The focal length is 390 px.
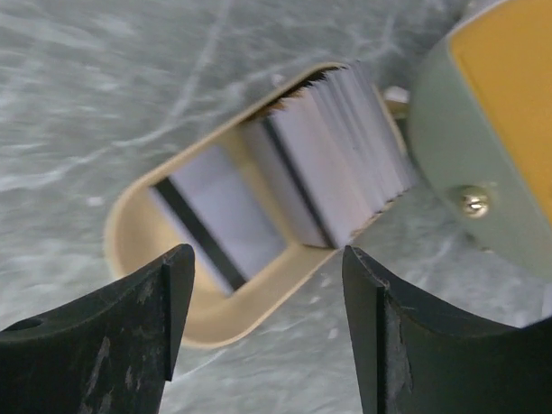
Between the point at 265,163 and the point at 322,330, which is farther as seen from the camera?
the point at 322,330

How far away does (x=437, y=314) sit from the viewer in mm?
78

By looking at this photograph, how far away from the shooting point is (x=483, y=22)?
0.619 feet

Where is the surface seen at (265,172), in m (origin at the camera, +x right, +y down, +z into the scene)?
(-0.007, -0.022, 0.255)

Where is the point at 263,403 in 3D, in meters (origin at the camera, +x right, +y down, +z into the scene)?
(-0.009, 0.136, 0.270)

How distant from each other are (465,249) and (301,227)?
18.4 cm

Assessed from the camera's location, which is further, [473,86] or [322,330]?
[322,330]

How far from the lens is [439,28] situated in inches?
13.09

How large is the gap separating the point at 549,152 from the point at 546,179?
0.021 m

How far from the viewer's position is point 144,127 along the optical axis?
9.24 inches

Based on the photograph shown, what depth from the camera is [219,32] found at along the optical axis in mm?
253

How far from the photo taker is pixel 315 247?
0.262 m

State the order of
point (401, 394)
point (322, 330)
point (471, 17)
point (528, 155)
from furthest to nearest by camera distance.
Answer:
point (322, 330)
point (528, 155)
point (471, 17)
point (401, 394)

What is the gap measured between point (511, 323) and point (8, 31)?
1.517ft

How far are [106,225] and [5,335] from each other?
0.169m

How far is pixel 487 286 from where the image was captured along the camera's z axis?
36.5 centimetres

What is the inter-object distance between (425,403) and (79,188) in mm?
211

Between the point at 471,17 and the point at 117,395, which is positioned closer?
the point at 117,395

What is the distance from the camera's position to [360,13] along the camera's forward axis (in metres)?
0.298

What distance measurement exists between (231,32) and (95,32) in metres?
0.082

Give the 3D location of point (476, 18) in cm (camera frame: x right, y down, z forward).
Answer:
(10.0, -9.4, 19.2)

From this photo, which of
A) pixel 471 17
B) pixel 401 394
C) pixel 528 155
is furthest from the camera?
pixel 528 155

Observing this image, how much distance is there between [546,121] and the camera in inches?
7.77
